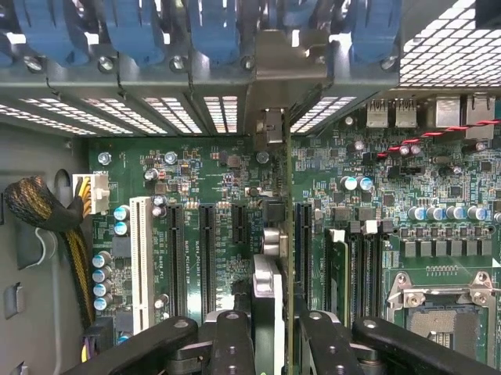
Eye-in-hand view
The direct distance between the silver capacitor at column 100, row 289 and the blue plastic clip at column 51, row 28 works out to 0.16 meters.
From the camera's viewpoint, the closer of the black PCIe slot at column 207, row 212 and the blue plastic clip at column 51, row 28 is the blue plastic clip.
